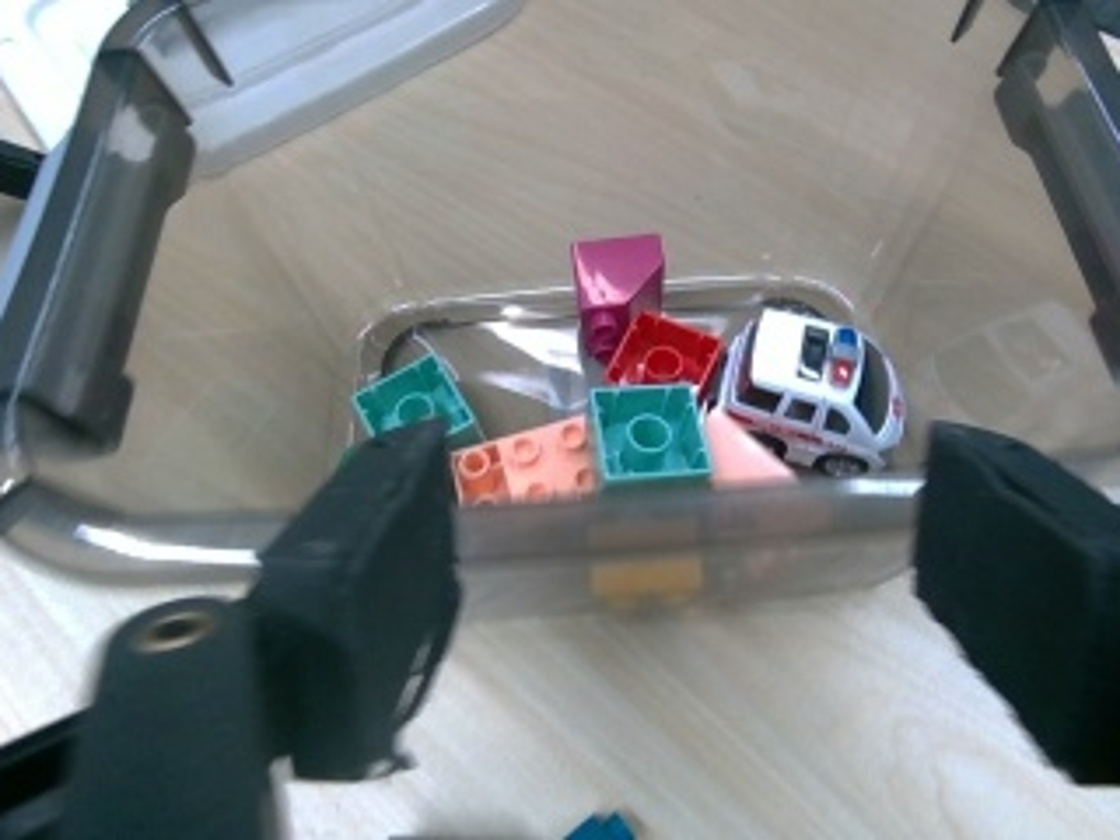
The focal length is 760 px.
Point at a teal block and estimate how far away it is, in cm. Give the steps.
Position in the image: (649, 439)
Endpoints: (591, 438), (703, 431)
Apparent size = √((703 - 591)² + (438 - 431)²) = 112 px
Actual size ≈ 3.5 cm
Depth = focal length × actual size / apparent size = 760 × 3.5 / 112 = 23.8 cm
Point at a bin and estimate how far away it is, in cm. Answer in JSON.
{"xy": [890, 166], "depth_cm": 25.1}
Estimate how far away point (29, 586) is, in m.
0.254
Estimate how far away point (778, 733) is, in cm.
23.0
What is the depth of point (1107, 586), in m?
0.065
